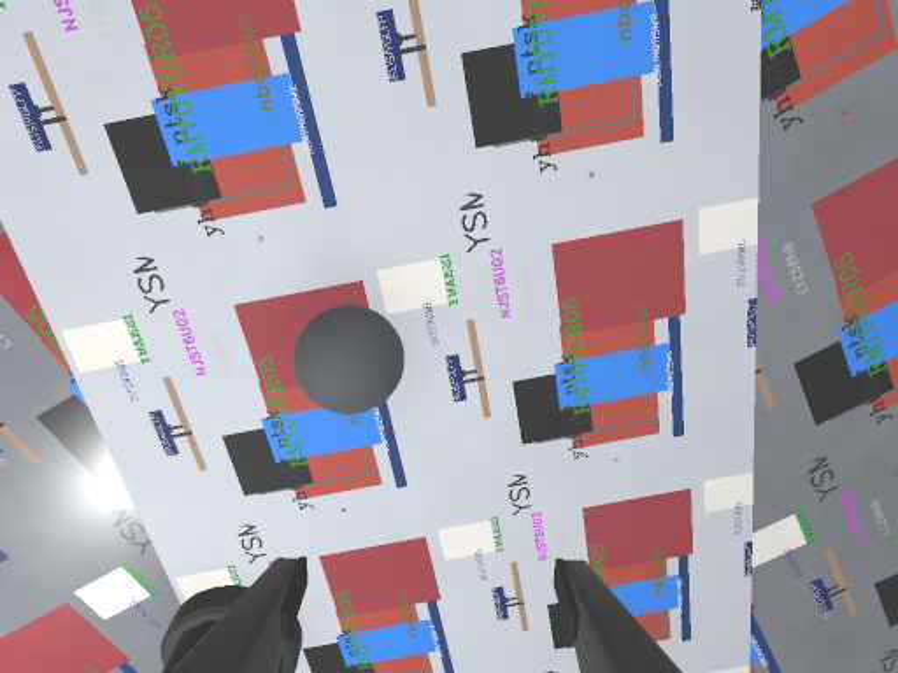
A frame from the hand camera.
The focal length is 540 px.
So if I just push forward from here, do I pass within 2 cm of the ball?
no
How much farther forward along the gripper's axis is the ball than the fingertips (centimetres)? Just the number.
12.6
left or right for the point at column 472, row 379
right
Before approaching the point at column 95, row 319, how far must I move horizontally and vertically to be lined up (centimetres)? Just the number. Count right and up as positive.
[-18.7, 1.9]
Would a move to the left bring the gripper in line with the point at column 514, row 489?
no
Looking down the gripper's axis, how far ahead of the tips is the point at column 472, row 379 (centimetres)? Just the number.
18.4
fingertips to the point at column 95, row 319, forward component along the gripper's pointing direction only (centimetres)? Just the number.
17.6
